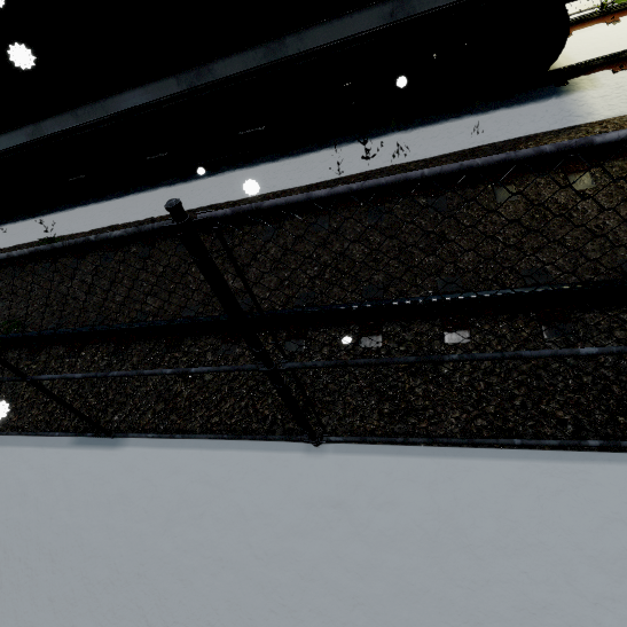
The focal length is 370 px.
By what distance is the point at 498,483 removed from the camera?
2425 mm

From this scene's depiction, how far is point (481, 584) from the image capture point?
2094 millimetres

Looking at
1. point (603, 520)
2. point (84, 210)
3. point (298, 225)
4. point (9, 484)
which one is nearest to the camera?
point (603, 520)

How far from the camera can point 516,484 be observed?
7.86 feet

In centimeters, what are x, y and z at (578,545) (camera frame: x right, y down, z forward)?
(149, 131, 210)

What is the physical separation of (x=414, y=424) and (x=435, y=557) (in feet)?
2.81

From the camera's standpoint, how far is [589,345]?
2.77m

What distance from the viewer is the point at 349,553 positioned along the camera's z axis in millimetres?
2348

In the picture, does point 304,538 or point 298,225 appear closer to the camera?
point 304,538

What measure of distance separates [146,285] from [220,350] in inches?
80.2

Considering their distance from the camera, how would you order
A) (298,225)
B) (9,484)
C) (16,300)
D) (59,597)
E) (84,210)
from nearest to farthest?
1. (59,597)
2. (9,484)
3. (298,225)
4. (16,300)
5. (84,210)

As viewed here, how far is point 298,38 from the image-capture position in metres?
5.32

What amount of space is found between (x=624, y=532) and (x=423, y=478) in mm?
1084

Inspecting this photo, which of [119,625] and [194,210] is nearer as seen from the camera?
[119,625]

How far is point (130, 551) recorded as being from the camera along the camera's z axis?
2716mm

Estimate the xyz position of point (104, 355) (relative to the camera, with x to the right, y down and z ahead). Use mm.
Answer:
(-2440, 499, 4192)

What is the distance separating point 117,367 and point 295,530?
2707 mm

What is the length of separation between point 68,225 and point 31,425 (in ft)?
17.0

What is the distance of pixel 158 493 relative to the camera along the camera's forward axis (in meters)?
2.99

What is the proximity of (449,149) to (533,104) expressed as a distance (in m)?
1.35

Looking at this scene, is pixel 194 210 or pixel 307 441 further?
pixel 194 210

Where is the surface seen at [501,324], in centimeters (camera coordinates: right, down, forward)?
(154, 10, 307)

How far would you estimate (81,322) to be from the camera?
4832 millimetres
